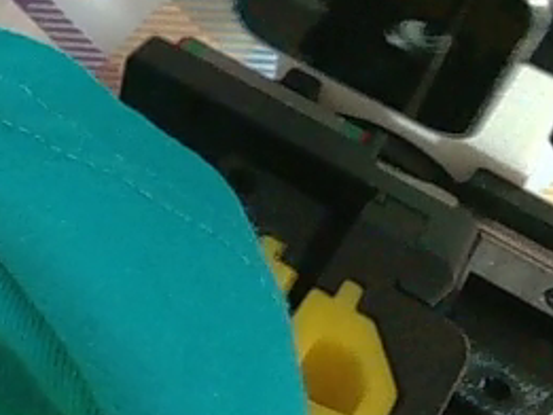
Where along the depth axis is point (462, 151), counting from the camera, in cm? 17.0
Where along the depth axis is point (354, 30), counting from the camera, in cm? 11.2
Where along the depth axis is point (272, 11), counting from the camera, in cm? 11.7
